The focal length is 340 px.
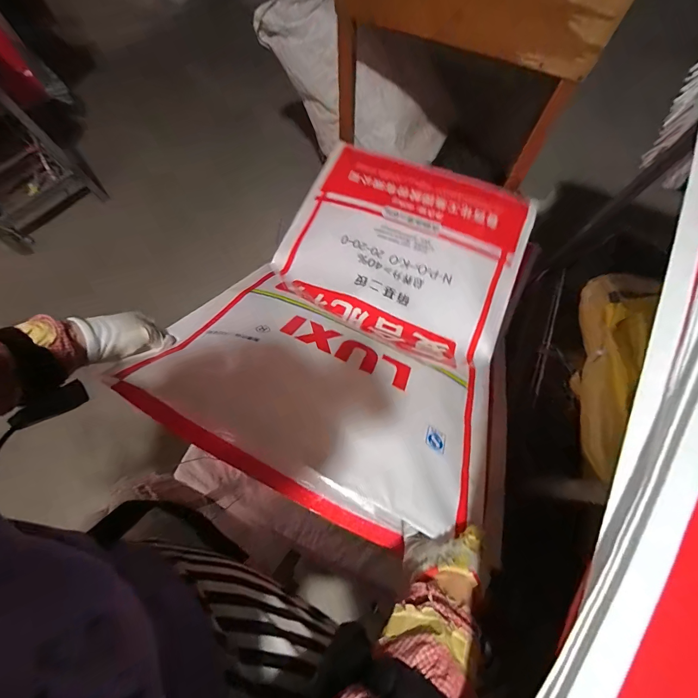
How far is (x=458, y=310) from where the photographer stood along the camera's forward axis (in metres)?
0.772

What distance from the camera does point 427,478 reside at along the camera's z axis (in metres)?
0.455

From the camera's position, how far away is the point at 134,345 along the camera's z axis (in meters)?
0.456

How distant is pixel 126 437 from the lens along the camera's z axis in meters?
1.049

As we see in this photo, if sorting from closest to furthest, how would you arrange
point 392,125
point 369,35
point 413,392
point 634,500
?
point 634,500 < point 413,392 < point 369,35 < point 392,125

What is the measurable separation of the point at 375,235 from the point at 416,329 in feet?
0.813

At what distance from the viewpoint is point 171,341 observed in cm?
52.4

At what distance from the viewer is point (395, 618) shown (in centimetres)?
30.6

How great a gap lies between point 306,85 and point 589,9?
0.642m

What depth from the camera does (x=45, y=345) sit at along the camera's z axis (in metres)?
0.371

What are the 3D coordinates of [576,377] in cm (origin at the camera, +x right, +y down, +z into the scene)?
(48.2, 6.0, 72.4)

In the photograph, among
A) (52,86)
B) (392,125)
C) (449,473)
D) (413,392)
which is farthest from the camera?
(52,86)

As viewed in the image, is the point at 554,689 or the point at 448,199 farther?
the point at 448,199

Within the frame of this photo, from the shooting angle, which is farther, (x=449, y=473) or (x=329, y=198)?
(x=329, y=198)

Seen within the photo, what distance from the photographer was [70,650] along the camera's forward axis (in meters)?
0.149

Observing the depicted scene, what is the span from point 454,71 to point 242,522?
1.288m

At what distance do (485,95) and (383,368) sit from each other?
975 millimetres

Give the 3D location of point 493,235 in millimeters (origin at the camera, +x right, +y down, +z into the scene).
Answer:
(352, -277, 834)

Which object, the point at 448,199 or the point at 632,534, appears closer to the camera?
the point at 632,534

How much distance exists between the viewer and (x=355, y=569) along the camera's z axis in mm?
712

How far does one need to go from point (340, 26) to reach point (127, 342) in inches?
32.70

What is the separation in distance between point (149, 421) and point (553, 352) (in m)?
1.145

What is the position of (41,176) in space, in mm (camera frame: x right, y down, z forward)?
(-1203, -673, 1338)
